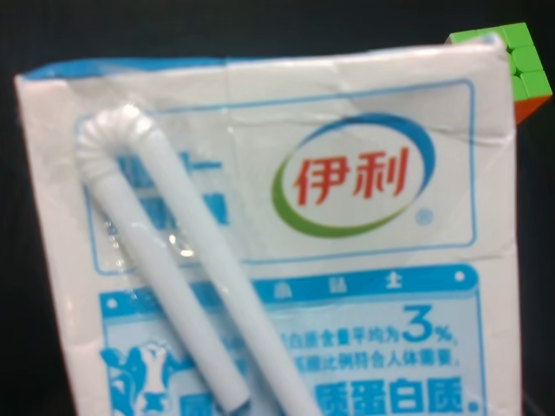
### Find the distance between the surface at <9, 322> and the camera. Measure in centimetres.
36.3 cm.

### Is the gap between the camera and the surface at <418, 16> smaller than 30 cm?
No.

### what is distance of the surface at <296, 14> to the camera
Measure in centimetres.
43.8 cm.

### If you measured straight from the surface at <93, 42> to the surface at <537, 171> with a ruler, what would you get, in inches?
14.8 in.

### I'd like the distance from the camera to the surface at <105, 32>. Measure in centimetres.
41.1 cm.

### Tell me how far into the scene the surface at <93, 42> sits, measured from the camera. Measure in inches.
16.1 in.

